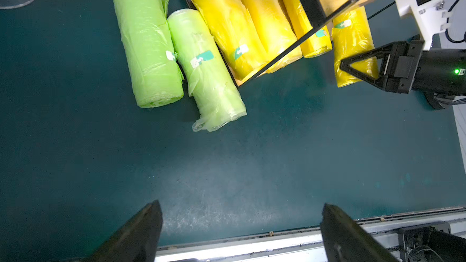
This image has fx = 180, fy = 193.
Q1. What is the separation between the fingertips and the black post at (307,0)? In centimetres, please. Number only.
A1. 13.0

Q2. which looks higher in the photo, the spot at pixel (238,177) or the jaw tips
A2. the spot at pixel (238,177)

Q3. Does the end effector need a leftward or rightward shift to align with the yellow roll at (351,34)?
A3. right

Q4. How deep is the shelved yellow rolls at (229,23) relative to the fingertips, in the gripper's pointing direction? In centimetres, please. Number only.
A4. 18.2

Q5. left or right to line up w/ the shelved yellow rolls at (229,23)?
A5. left

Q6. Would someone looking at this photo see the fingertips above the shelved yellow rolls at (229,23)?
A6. no

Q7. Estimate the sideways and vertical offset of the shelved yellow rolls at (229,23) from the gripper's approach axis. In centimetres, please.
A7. left 1.5 and up 8.1

